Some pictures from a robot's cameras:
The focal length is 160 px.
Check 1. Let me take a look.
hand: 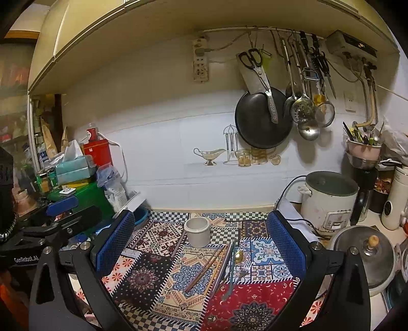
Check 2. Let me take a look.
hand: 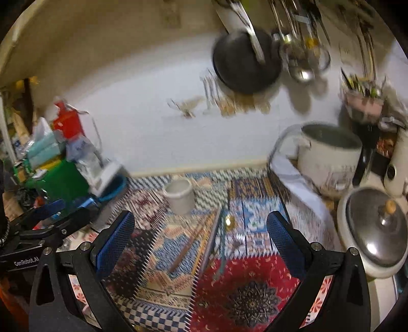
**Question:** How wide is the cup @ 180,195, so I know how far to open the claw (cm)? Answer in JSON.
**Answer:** {"estimate_cm": 8.4}

